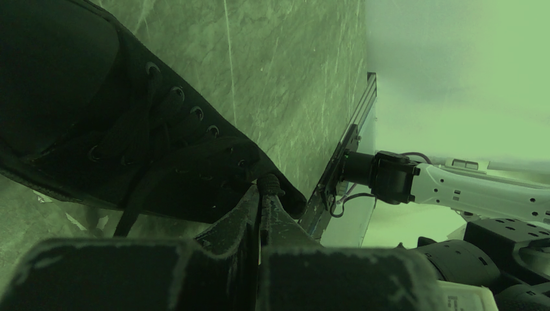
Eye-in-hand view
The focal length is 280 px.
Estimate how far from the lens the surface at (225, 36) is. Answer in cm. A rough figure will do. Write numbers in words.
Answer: Twenty-four centimetres.
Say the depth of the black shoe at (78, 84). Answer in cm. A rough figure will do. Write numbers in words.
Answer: Eleven centimetres.
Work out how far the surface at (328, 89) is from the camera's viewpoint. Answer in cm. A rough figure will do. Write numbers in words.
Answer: Forty-six centimetres.
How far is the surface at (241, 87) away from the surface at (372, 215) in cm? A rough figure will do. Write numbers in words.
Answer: Ninety-five centimetres.
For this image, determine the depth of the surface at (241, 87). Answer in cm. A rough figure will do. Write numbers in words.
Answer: Twenty-seven centimetres.
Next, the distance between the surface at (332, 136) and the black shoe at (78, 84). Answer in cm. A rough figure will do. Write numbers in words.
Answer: Forty-five centimetres.
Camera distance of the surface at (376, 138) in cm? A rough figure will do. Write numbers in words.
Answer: Eighty-six centimetres.
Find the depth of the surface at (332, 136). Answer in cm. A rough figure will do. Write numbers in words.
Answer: Fifty-two centimetres.
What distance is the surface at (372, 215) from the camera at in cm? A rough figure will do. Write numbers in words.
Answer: One hundred eight centimetres.
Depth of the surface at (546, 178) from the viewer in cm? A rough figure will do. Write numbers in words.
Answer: Seventy centimetres.
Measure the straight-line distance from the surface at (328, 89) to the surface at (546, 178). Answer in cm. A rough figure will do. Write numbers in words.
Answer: Sixty-seven centimetres.
